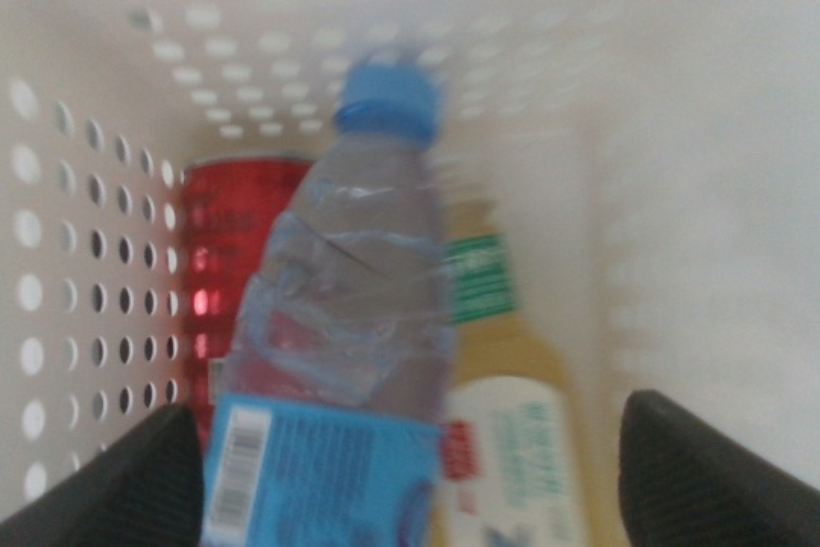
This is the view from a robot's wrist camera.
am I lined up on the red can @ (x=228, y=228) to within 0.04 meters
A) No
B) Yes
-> A
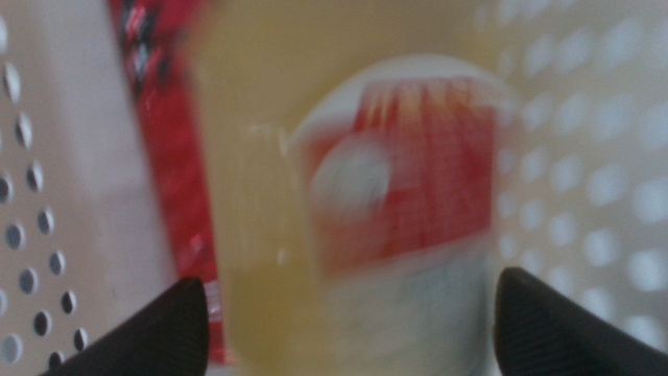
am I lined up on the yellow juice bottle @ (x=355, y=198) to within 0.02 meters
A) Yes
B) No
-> A
